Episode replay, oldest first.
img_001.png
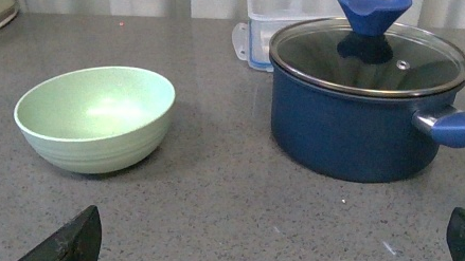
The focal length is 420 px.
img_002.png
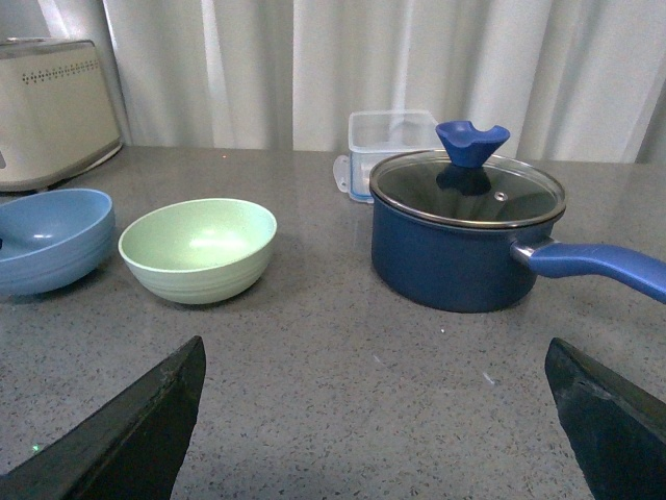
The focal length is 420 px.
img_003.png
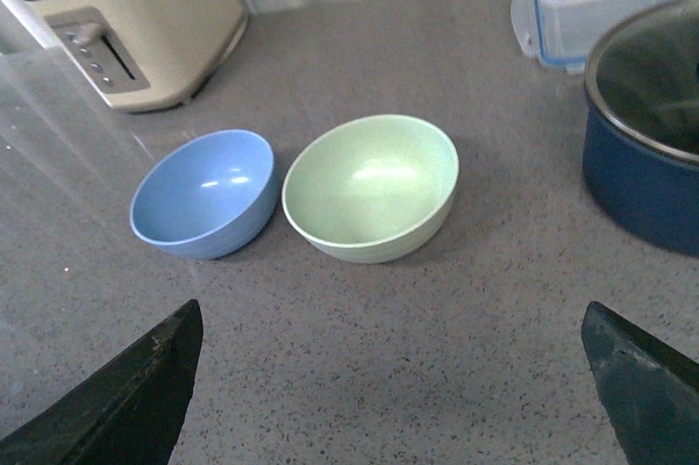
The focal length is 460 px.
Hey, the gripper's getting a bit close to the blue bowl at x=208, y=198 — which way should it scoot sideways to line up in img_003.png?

left

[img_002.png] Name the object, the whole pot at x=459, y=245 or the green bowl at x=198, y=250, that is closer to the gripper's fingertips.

the whole pot

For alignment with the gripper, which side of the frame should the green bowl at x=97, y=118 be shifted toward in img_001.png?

right

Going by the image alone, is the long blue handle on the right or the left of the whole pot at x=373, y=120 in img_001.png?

right

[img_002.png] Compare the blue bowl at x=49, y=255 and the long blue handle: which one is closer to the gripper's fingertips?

the long blue handle

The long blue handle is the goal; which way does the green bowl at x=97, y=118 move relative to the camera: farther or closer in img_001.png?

closer

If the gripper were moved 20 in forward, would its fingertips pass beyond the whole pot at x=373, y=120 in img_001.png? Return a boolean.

true

